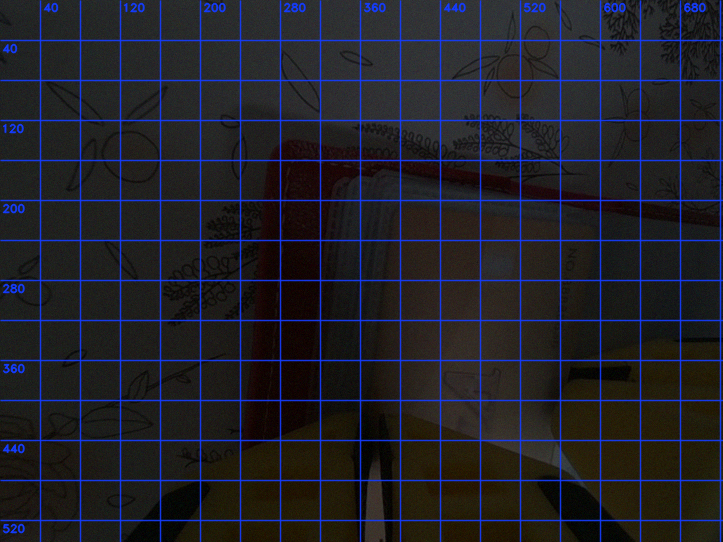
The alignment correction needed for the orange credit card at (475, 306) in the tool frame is one inch to the right and one inch up.
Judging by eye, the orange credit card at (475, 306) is four inches from the camera.
